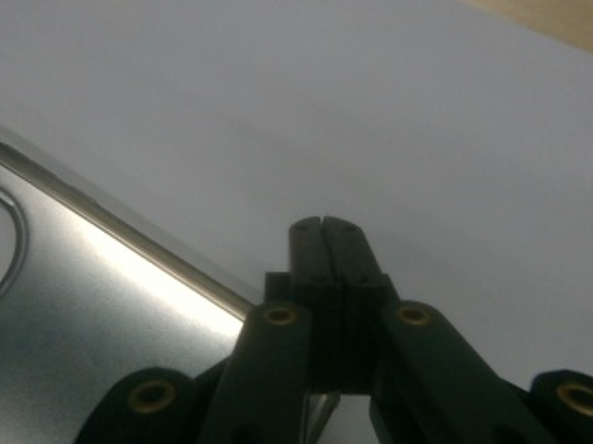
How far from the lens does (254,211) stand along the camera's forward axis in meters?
0.139

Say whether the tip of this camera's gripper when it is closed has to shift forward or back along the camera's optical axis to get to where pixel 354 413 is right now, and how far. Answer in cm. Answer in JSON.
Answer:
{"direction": "back", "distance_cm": 1.9}

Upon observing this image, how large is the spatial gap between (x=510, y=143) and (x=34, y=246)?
0.176m

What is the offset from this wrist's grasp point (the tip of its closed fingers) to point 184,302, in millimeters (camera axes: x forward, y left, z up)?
(11, 40, -18)

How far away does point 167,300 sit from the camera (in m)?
0.124

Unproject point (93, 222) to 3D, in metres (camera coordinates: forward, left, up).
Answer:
(0.133, 0.068, 0.000)

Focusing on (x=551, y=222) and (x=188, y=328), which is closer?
(x=188, y=328)

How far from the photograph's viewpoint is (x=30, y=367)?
0.112 meters

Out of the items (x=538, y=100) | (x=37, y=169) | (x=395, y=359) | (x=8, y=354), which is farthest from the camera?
(x=538, y=100)

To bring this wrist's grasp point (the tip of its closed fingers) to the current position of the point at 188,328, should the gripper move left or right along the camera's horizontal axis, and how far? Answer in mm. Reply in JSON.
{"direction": "left", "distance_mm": 38}

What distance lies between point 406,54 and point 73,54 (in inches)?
5.64

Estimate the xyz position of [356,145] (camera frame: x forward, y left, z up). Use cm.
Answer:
(15.4, -2.3, 2.9)

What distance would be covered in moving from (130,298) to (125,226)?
2.5 cm

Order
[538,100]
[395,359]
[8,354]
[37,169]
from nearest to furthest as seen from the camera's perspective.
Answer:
[395,359]
[8,354]
[37,169]
[538,100]

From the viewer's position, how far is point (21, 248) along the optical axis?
5.02 inches

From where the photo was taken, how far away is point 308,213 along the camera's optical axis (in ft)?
0.460

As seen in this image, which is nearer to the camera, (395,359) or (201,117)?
(395,359)

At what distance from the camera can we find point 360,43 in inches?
7.05

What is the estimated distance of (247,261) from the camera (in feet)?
0.430

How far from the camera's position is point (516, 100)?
0.169 meters

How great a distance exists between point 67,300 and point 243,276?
0.179ft

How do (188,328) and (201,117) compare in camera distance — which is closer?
(188,328)

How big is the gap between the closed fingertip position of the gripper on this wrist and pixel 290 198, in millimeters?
34

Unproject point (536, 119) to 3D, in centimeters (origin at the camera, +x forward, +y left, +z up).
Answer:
(16.5, -9.7, 4.2)

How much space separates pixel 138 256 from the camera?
12.9 centimetres

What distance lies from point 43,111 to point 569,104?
0.698 ft

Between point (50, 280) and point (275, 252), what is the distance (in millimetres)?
71
